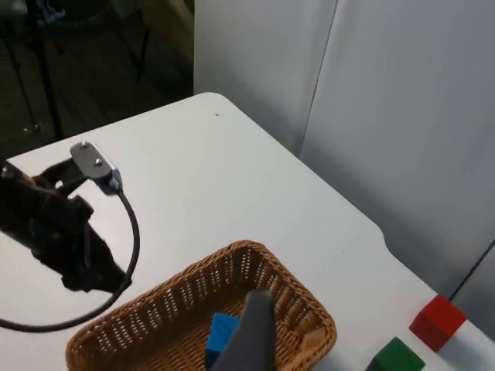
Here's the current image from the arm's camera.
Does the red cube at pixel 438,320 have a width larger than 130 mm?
No

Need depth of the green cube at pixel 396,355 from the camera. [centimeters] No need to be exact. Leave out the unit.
61

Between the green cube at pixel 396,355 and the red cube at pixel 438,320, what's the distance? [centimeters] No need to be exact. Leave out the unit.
9

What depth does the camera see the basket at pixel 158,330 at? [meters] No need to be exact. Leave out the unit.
0.63

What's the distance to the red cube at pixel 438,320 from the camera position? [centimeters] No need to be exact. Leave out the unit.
65

